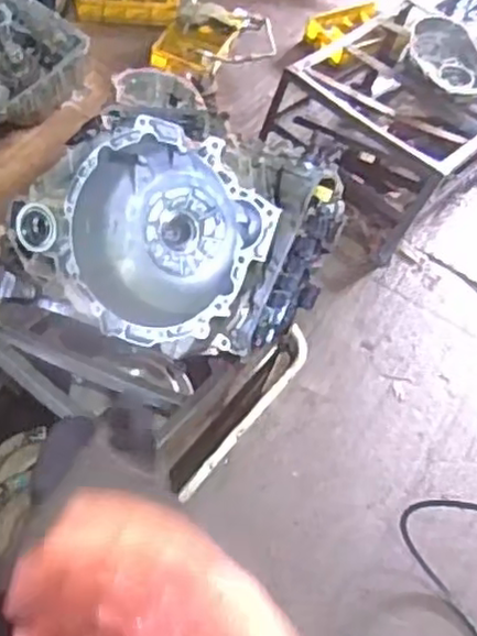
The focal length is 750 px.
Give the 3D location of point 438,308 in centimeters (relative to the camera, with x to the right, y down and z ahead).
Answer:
(50.2, -2.3, 199.2)

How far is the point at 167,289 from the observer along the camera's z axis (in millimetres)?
1308

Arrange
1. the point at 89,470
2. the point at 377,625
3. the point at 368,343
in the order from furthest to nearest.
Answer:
the point at 368,343
the point at 377,625
the point at 89,470

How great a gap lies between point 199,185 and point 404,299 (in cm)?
87.7

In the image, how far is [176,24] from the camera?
8.003 feet

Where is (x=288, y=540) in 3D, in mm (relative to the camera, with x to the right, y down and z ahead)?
(97, 451, 1542)

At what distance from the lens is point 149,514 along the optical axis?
12.35 inches

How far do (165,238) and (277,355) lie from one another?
48.5 centimetres

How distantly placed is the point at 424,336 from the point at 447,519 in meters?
0.481

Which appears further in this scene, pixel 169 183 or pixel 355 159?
pixel 355 159

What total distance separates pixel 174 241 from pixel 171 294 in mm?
93

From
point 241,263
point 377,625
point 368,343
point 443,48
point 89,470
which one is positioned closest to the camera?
point 89,470

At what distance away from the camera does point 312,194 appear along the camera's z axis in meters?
1.218

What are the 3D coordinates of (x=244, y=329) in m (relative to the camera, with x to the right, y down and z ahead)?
(0.007, 0.019, 1.272)

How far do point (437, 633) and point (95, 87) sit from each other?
1.727m

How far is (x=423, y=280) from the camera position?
79.58 inches

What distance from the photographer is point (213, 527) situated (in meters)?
1.516

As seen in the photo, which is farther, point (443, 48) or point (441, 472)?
point (443, 48)

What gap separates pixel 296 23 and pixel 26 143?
1.112 m

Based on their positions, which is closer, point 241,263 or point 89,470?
point 89,470

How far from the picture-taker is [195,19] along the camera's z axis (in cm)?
245.8

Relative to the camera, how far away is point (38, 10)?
2075mm

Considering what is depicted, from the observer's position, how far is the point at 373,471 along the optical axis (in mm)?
1663
